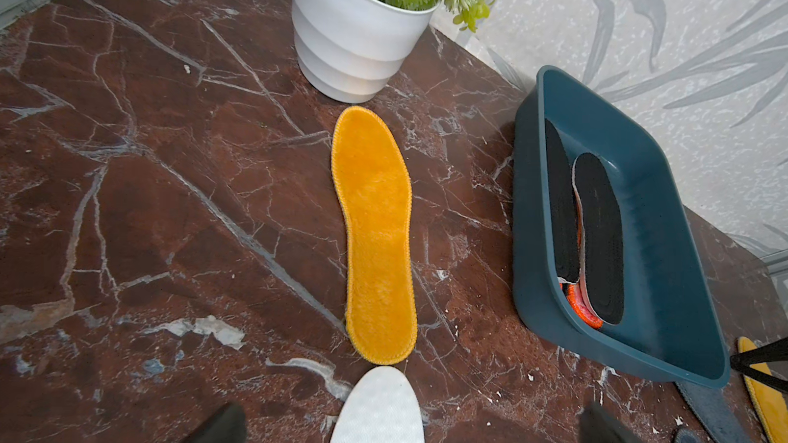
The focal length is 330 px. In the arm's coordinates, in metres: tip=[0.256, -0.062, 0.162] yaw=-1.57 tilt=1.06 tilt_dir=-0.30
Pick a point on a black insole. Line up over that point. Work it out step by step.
Black insole: pixel (601, 258)
Spot straight below the gripper: (306, 428)
Offset right in the image ≈ 0.297 m
Offset up in the image ≈ 0.161 m
Image right, in the arm's axes = (cos(yaw), sin(yaw)) = (cos(-1.57), sin(-1.57)) = (0.001, -1.000)
Image up, in the arm's axes = (-sin(yaw), cos(yaw)) = (1.000, 0.001)
Move = offset right × image right + offset up × image up = 0.297 × (0.001, -1.000) + 0.161 × (1.000, 0.001) = (0.161, -0.297) m
Target = tip + move = (0.256, -0.062) + (0.161, -0.297) = (0.417, -0.359) m
Distance to move = √(0.161² + (-0.297)²) = 0.338 m
Lined up to begin with (within 0.02 m)? 0.338 ≥ 0.02, so no
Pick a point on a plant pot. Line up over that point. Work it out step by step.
Plant pot: pixel (356, 37)
Spot straight below the gripper: (306, 428)
Offset right in the image ≈ -0.018 m, after correcting for the viewing angle (in raw pixels, the point is right of the landing spot)
Offset up in the image ≈ 0.261 m
Image right, in the arm's axes = (cos(yaw), sin(yaw)) = (cos(-1.57), sin(-1.57)) = (0.001, -1.000)
Image up, in the arm's axes = (-sin(yaw), cos(yaw)) = (1.000, 0.001)
Move = offset right × image right + offset up × image up = -0.018 × (0.001, -1.000) + 0.261 × (1.000, 0.001) = (0.261, 0.018) m
Target = tip + move = (0.256, -0.062) + (0.261, 0.018) = (0.517, -0.044) m
Distance to move = √(0.261² + 0.018²) = 0.262 m
Lined up to begin with (within 0.02 m)? 0.262 ≥ 0.02, so no
